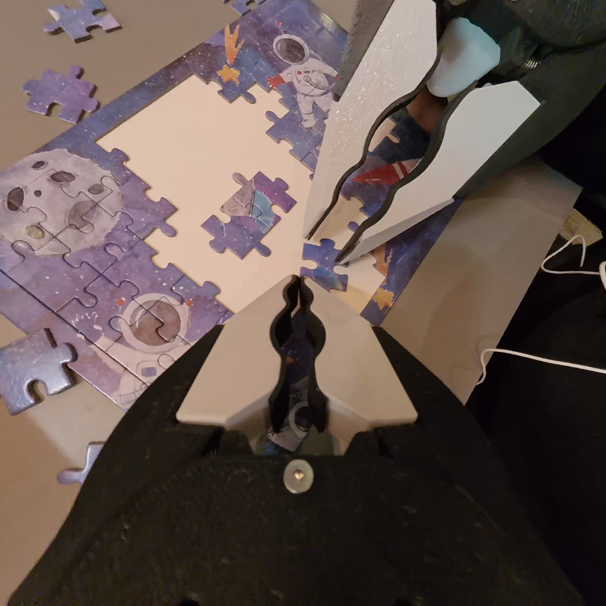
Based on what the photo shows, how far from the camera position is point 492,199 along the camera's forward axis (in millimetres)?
203

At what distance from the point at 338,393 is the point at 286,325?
41mm

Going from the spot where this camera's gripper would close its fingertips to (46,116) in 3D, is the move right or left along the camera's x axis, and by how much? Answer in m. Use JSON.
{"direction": "left", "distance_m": 0.150}

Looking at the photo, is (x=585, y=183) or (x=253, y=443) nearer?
(x=253, y=443)

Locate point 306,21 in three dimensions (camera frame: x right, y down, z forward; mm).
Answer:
(3, -224, 203)

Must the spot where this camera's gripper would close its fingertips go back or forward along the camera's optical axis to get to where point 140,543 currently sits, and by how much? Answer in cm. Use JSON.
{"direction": "back", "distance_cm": 11.1}

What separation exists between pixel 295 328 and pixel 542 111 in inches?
5.57

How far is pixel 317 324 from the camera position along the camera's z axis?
0.333ft

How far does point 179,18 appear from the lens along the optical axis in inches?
7.11

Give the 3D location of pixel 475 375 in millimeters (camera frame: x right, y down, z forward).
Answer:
(114, 48, 168)

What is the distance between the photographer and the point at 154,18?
0.18 metres

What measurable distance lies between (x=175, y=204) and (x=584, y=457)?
25.4 centimetres

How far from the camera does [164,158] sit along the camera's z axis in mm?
157

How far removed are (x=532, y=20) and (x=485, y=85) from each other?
2.0 cm

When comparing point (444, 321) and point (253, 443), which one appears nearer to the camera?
point (253, 443)

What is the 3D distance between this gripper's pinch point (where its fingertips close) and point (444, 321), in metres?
0.10

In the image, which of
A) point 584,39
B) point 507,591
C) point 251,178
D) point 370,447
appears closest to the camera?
point 507,591

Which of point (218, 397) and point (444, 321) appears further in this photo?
point (444, 321)

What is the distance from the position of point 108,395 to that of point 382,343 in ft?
0.44

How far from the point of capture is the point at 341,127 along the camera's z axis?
0.11m

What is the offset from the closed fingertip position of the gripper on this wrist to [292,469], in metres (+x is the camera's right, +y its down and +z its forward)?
(-0.002, 0.048, -0.101)

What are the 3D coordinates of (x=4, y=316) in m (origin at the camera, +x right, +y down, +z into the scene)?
(-0.146, 0.007, 0.124)

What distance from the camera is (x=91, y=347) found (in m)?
0.13

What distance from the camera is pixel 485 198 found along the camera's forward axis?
201 mm

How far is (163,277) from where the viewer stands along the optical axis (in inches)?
5.59

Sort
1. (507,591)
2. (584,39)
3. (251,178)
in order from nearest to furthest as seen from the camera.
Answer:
(507,591) → (584,39) → (251,178)

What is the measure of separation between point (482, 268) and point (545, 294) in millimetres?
58
